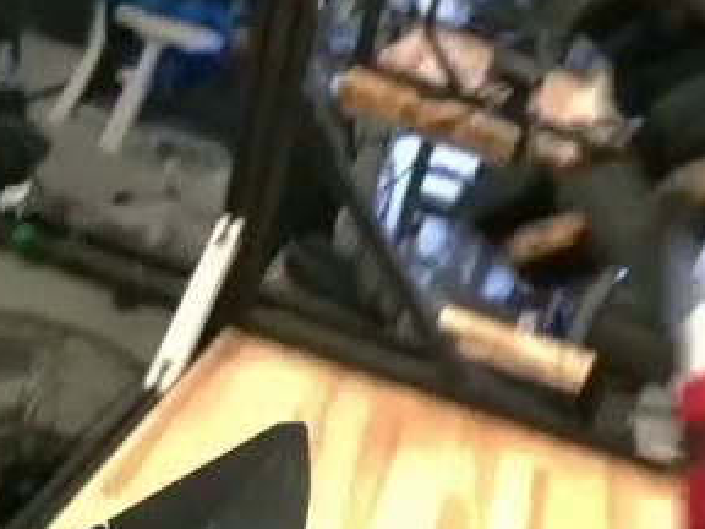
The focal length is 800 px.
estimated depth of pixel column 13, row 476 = 119.6 centimetres
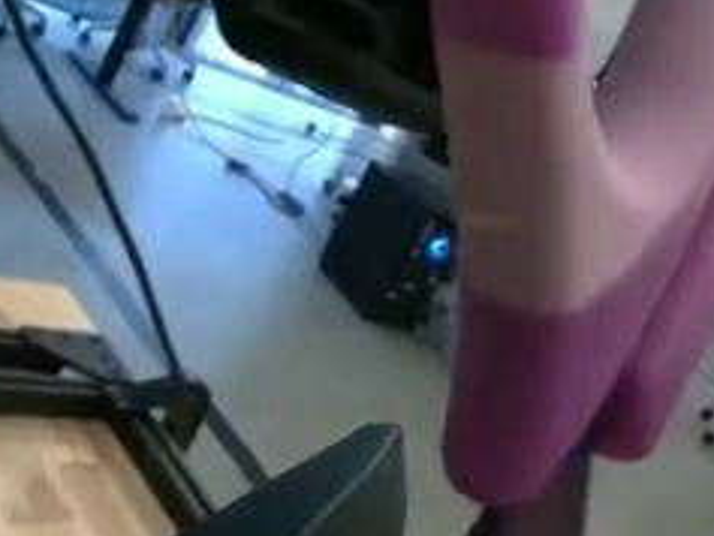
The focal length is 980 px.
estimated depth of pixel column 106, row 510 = 62.4 centimetres
